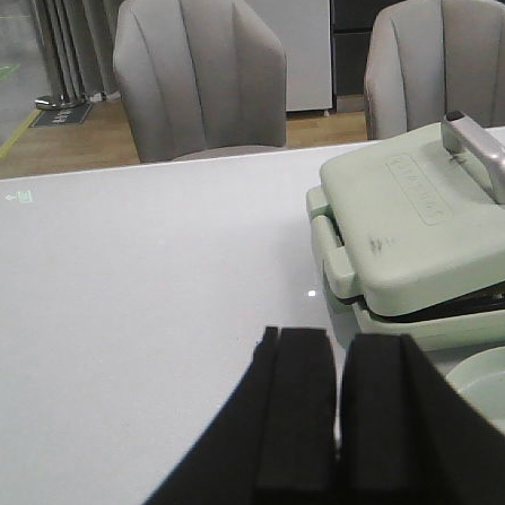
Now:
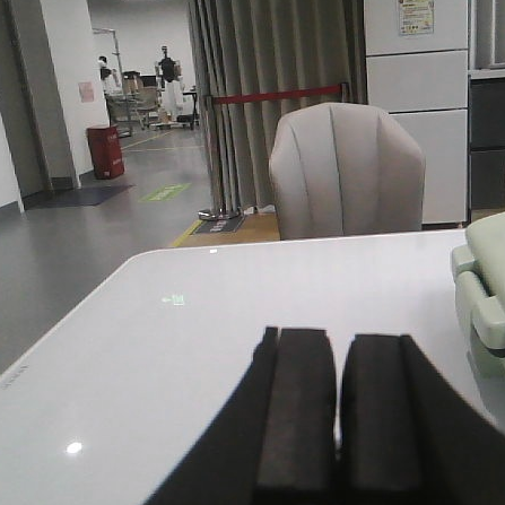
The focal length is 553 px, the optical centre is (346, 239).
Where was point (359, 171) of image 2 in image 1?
[217, 66]
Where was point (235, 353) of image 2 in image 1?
[95, 305]
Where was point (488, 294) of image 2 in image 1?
[339, 241]
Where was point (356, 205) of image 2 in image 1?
[216, 103]
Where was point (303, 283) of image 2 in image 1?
[162, 217]
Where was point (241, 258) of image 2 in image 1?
[91, 188]
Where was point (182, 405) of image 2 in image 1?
[45, 369]
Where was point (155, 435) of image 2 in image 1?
[20, 405]
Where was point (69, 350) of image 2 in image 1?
out of view
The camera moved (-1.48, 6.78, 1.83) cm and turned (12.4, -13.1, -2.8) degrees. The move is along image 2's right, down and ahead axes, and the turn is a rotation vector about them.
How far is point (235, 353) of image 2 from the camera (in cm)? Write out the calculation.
Match in image 1: (95, 305)
Lens distortion: small
Without the rotation = (95, 305) rotated by (-12.4, 13.1, 2.8) degrees = (222, 413)
Parallax in y = 413 − 353 = 60 px
Pixels from centre = 413 − 239 = 174 px
Depth = (focal length × move down − pixels from centre × move ahead) ÷ parallax = (553 × 6.78 − 174 × 1.83) ÷ 60 = (3749.34 − 318.42) ÷ 60 = 3430.92 ÷ 60 = 57.2 cm
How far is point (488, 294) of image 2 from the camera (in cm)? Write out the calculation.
Match in image 1: (339, 241)
Lens distortion: small
Without the rotation = (339, 241) rotated by (-12.4, 13.1, 2.8) degrees = (466, 368)
Parallax in y = 368 − 294 = 74 px
Pixels from centre = 368 − 239 = 129 px
Depth = (focal length × move down − pixels from centre × move ahead) ÷ parallax = (553 × 6.78 − 129 × 1.83) ÷ 74 = (3749.34 − 236.07) ÷ 74 = 3513.27 ÷ 74 = 47.5 cm
